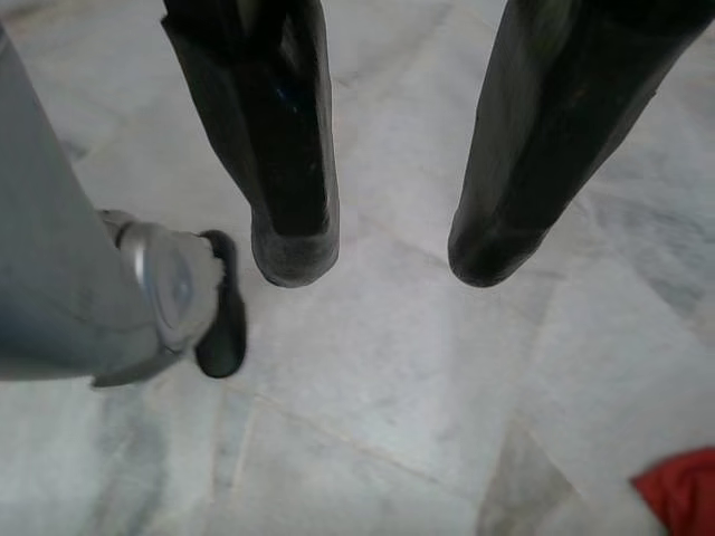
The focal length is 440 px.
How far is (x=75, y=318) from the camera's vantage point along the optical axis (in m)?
0.183

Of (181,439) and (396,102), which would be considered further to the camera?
(396,102)

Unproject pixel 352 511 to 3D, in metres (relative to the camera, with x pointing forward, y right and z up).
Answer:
(0.559, -0.010, -0.303)

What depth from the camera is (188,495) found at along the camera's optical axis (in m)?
0.546

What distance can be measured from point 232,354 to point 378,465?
0.772ft

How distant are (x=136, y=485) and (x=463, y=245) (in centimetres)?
60.2

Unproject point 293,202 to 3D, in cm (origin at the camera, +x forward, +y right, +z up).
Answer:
(6.7, -1.0, 1.1)

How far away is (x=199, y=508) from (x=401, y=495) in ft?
0.833

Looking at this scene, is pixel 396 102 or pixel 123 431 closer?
pixel 123 431

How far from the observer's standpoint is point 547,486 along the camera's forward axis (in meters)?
0.589

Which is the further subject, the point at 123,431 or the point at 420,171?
the point at 420,171

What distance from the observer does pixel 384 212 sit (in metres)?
0.631

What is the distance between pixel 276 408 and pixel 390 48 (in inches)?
21.78

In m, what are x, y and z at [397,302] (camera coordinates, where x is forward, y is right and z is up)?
(0.611, 0.051, -0.039)

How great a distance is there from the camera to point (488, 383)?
1.981 feet

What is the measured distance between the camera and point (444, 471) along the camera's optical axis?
0.579 metres

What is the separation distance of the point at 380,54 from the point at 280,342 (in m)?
0.457

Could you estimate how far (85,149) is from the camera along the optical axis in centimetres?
60.7

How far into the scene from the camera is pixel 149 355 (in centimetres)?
25.1

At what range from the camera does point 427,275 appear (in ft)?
2.039

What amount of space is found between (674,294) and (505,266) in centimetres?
71.0
